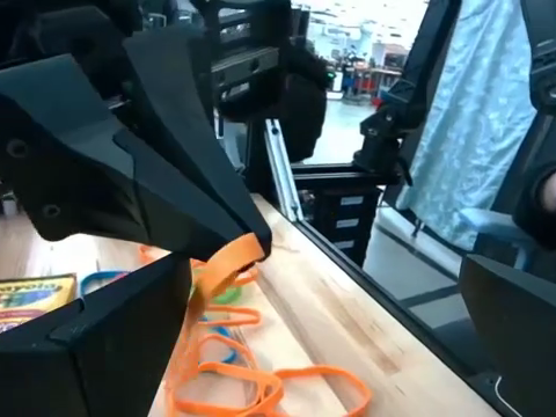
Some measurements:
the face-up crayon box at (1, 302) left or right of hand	Left.
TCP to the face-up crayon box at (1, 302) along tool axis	5.3 inches.
